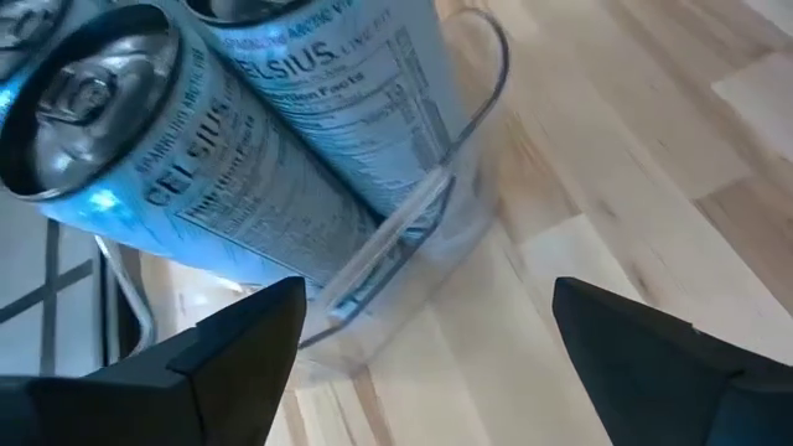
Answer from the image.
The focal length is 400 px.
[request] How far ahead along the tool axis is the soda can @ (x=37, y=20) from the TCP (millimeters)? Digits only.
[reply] 19
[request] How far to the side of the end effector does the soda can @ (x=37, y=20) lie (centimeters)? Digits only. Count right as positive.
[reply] -10.5
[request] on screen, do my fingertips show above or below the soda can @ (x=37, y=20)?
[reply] below
